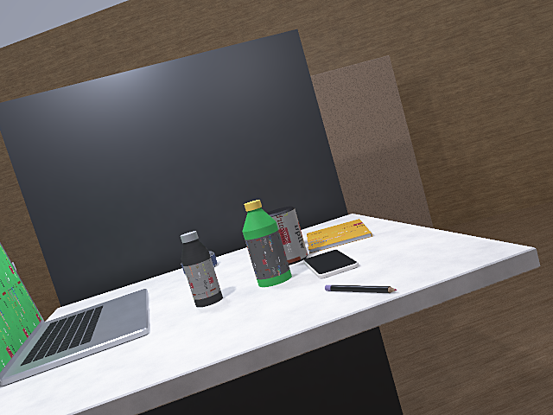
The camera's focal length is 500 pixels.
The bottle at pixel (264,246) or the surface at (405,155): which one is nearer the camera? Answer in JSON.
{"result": "bottle at pixel (264,246)"}
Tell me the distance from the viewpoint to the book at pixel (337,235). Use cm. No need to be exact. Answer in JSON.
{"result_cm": 112}
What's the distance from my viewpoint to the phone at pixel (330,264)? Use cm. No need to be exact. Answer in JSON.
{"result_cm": 89}
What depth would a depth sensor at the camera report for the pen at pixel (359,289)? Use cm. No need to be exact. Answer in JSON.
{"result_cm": 71}
